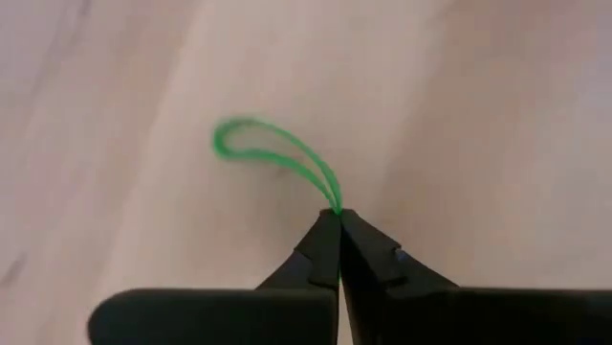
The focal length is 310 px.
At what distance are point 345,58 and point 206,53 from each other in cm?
5.2

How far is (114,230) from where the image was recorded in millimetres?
117

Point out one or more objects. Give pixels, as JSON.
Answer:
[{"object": "green rubber band", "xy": [273, 152]}]

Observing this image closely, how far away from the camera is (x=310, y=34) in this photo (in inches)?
4.51

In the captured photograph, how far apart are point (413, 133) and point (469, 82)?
0.094ft

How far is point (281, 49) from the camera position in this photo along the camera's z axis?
0.115 m

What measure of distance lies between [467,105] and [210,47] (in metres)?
0.099

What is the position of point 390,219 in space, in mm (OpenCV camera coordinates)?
(31, 17, 118)

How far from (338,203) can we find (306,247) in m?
0.042

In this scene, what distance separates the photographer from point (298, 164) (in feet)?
0.382

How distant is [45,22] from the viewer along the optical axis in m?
0.113

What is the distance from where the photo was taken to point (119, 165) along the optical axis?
4.55 inches

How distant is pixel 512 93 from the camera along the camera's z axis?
0.384 feet

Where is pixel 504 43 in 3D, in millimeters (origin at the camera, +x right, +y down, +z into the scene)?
(74, -50, 116)

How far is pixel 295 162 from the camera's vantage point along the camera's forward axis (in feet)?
0.381
